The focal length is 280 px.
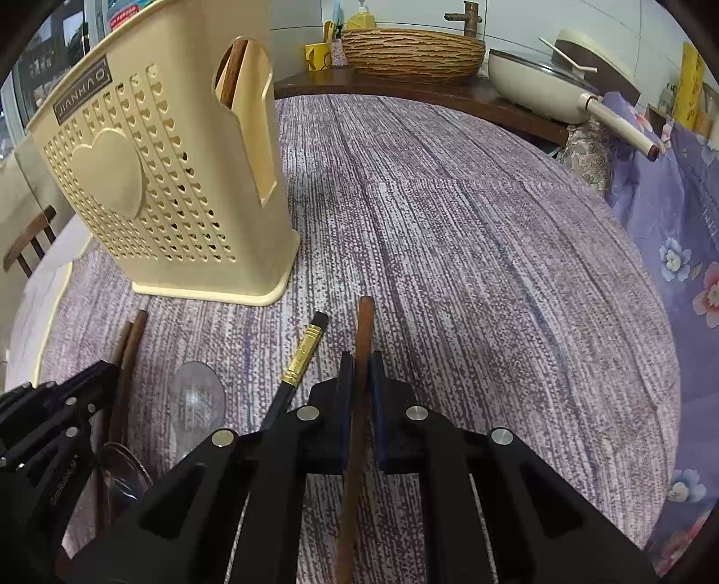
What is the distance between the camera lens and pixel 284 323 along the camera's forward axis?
0.14 metres

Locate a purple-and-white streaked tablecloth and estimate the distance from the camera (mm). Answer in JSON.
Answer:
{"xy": [472, 251], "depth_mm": 172}

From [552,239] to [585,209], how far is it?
10.0 cm

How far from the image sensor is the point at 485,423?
4.25 inches

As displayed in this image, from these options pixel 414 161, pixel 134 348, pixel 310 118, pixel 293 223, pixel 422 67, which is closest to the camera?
pixel 134 348

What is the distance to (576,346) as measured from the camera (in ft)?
0.41

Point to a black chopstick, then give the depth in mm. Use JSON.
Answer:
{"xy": [297, 364], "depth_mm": 124}

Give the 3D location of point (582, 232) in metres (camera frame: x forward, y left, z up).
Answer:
(0.188, -0.202, 0.053)

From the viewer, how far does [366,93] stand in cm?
49.0

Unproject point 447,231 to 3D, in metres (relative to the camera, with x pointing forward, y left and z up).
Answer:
(0.184, -0.061, 0.041)

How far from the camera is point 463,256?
0.17 meters

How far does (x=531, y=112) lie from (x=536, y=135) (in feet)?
0.20

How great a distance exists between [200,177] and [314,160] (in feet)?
0.61

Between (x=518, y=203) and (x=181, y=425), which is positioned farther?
(x=518, y=203)

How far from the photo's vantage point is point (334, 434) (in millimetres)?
71

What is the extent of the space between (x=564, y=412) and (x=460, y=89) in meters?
0.66

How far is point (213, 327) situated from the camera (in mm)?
141

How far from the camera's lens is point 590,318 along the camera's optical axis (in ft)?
0.45

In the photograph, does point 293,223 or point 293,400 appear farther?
point 293,223
